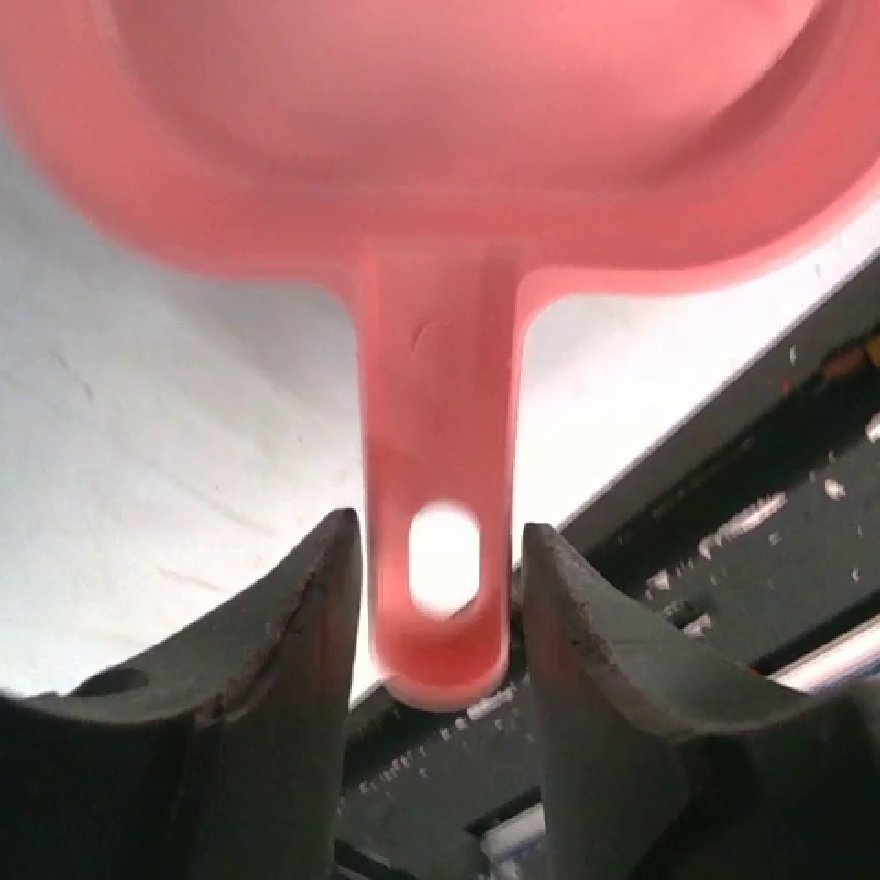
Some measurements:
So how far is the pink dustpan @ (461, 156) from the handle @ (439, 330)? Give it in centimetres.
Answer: The distance from the pink dustpan @ (461, 156) to the handle @ (439, 330) is 3.9 cm.
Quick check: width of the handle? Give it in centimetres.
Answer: From the image, the width of the handle is estimated at 2.5 cm.
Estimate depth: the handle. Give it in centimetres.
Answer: The handle is at a depth of 12.7 cm.
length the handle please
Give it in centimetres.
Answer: At full length, the handle measures close to 8.2 cm.
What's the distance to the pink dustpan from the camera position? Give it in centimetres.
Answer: The camera sees the pink dustpan at a depth of 14.5 cm.
